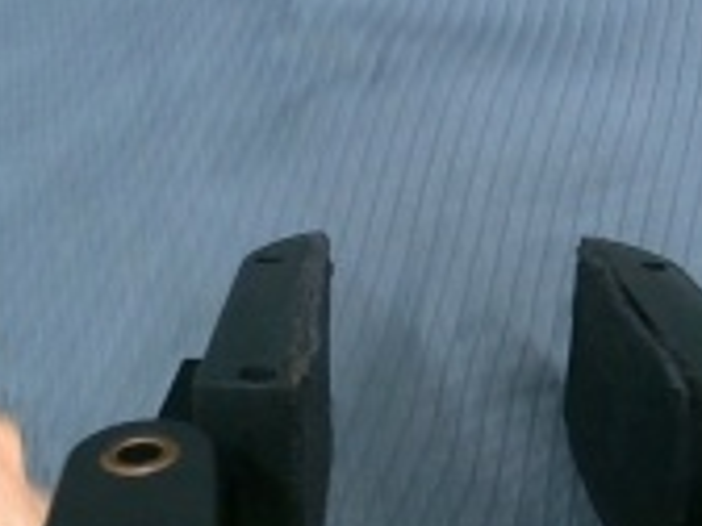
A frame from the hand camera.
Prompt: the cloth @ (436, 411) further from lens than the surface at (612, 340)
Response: yes

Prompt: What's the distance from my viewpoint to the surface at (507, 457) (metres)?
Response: That's 0.108 m.

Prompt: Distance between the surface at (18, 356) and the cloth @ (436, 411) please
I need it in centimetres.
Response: Best guess: 5.4 cm.

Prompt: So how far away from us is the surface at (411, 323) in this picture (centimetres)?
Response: Somewhere near 11.8 cm.

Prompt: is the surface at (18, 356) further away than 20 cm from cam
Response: no

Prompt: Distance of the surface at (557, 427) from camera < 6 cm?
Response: no

